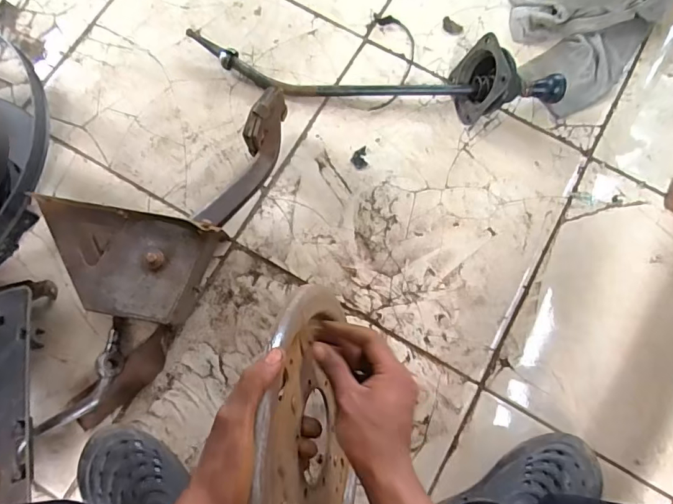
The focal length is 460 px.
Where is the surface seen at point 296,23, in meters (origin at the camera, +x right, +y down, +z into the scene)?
(-0.065, -0.368, 0.736)

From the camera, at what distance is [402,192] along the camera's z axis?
2.287 feet

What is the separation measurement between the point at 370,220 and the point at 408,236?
61 millimetres

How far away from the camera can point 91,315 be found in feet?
2.08

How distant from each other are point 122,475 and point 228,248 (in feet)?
1.04

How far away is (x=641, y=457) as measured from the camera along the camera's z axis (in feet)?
2.06

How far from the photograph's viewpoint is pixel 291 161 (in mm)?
697

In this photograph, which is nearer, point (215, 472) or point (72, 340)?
point (215, 472)

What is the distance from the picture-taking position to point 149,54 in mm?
713

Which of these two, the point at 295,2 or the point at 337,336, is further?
the point at 295,2

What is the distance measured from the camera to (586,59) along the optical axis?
28.87 inches

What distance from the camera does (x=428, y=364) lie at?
2.119 ft

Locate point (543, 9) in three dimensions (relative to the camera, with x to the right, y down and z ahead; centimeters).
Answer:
(32.7, -38.4, 73.9)

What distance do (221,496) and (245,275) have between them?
15.06 inches

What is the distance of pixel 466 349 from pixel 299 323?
1.073 feet

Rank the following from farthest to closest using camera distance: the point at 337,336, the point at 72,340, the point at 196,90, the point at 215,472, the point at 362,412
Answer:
1. the point at 196,90
2. the point at 72,340
3. the point at 337,336
4. the point at 362,412
5. the point at 215,472

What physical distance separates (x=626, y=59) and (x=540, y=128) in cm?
18.1

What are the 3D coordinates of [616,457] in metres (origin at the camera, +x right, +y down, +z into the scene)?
(0.376, 0.277, 0.632)

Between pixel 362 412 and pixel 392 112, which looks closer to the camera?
pixel 362 412

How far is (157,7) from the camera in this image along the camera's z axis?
0.73m

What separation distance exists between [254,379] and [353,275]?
13.64 inches

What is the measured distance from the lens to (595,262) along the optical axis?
68.6 cm

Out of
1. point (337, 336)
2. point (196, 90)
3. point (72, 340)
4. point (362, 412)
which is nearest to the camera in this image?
point (362, 412)
